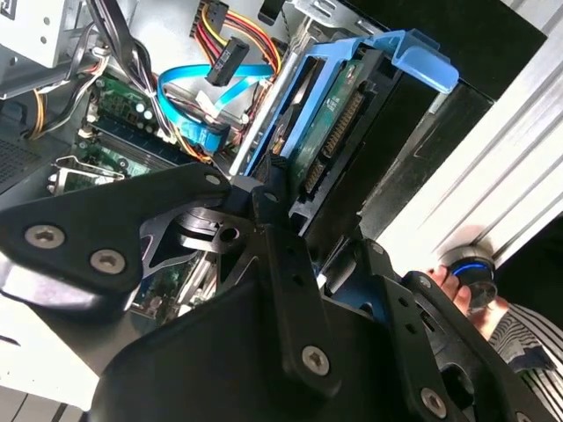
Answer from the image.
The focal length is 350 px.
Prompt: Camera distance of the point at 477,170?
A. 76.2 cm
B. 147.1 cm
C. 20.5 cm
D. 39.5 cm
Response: D.

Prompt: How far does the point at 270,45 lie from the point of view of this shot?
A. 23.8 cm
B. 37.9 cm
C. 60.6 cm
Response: A.

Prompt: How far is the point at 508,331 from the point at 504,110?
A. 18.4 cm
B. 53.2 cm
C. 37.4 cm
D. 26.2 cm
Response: B.

